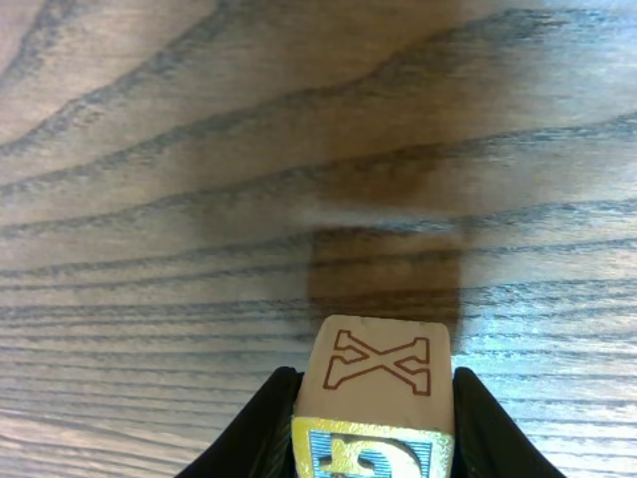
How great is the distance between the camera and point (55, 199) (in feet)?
0.351

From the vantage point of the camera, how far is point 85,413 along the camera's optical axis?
0.144 metres

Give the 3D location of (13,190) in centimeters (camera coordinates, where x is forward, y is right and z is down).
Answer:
(10.8, -7.1, -1.1)

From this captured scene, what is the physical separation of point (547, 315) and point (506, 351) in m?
0.013

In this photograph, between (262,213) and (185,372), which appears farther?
(185,372)

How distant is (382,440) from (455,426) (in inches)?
0.53

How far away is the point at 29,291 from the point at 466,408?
0.379 feet

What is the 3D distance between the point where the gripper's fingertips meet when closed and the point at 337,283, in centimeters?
2.5

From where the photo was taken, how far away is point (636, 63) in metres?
0.066

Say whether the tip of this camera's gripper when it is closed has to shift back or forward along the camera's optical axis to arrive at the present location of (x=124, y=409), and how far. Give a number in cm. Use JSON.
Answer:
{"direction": "forward", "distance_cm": 4.4}

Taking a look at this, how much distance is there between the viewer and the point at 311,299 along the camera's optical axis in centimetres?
10.4

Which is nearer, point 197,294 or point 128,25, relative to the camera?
point 128,25

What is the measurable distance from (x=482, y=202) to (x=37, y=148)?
9.7 centimetres

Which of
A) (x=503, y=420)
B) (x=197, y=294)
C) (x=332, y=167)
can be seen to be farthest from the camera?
(x=197, y=294)

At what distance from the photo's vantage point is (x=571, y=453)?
108mm

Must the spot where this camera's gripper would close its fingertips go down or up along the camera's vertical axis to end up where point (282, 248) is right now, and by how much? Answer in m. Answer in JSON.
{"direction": "up", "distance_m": 0.032}

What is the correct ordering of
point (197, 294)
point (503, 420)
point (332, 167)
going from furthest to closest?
1. point (197, 294)
2. point (332, 167)
3. point (503, 420)

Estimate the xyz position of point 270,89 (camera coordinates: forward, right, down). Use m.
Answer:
(0.083, -0.009, -0.028)

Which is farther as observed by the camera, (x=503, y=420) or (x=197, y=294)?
(x=197, y=294)

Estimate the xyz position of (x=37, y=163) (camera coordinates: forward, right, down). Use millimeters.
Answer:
(103, -63, -17)

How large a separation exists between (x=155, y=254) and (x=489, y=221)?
0.253ft

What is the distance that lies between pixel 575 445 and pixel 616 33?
0.326ft

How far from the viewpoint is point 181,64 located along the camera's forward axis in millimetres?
85

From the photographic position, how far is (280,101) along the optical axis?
0.084 m

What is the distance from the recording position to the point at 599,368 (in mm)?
95

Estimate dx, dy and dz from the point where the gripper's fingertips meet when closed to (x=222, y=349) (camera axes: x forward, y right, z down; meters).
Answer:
(0.023, -0.034, -0.004)

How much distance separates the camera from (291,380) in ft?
0.287
